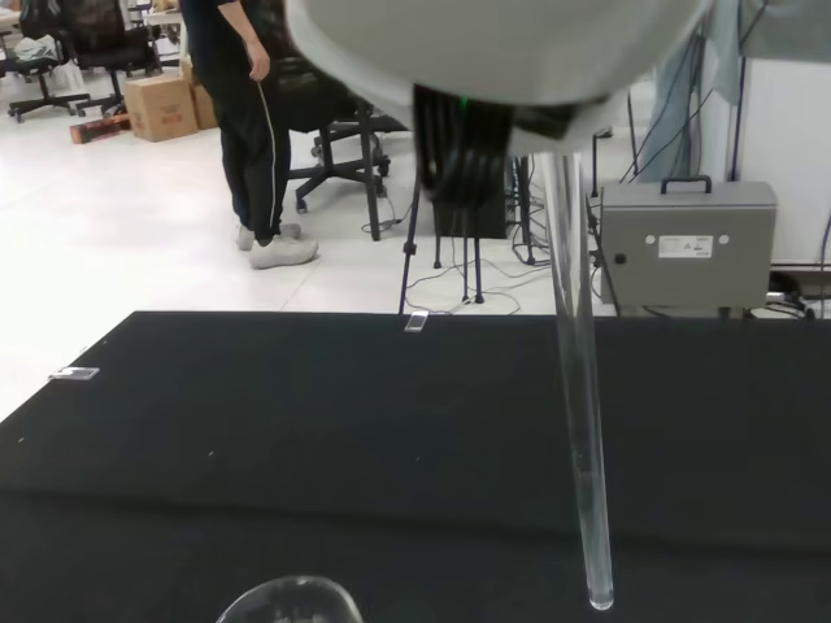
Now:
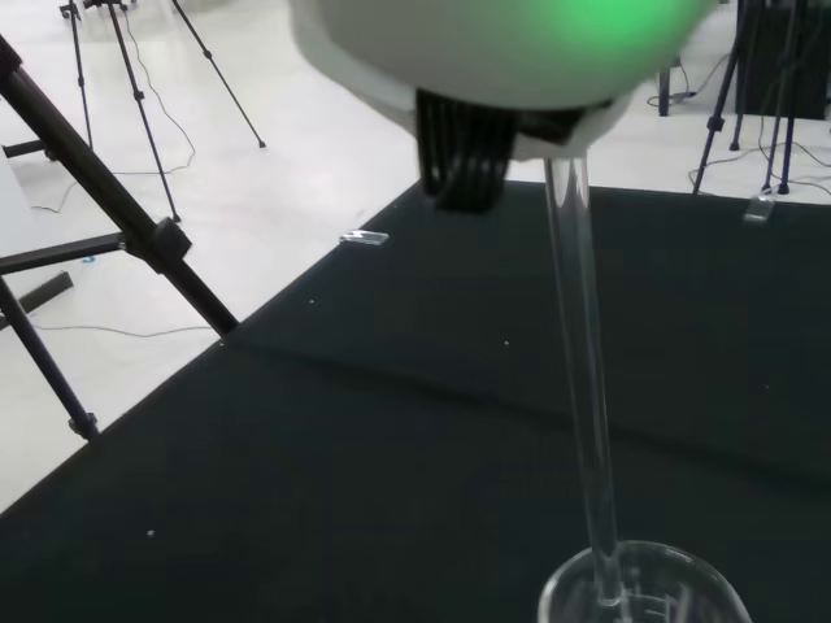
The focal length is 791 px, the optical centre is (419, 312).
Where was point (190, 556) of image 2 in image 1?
out of view
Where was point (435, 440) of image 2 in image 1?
[145, 547]
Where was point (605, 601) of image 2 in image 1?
out of view
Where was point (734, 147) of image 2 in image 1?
[437, 265]
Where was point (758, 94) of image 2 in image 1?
[447, 219]
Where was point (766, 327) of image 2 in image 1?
[418, 414]
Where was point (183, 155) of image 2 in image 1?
out of view
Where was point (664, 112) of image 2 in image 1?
[376, 237]
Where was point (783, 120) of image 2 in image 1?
[470, 240]
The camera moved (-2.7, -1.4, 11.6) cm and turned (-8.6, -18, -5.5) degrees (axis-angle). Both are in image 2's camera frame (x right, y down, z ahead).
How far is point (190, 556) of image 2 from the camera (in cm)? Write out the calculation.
In image 1: out of view, so can't triangulate
Estimated depth ~ 44.6 cm
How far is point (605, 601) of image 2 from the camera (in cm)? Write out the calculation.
In image 1: out of view, so can't triangulate
Estimated depth ~ 29.2 cm
